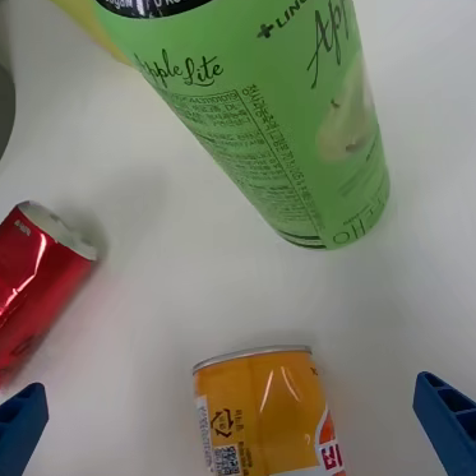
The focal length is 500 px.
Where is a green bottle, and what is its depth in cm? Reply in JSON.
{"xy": [248, 41], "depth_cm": 11.4}
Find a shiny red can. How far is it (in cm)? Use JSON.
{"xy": [3, 305], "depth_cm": 25.6}
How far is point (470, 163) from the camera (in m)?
0.23
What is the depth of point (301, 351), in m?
0.20
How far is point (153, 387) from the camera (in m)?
0.26
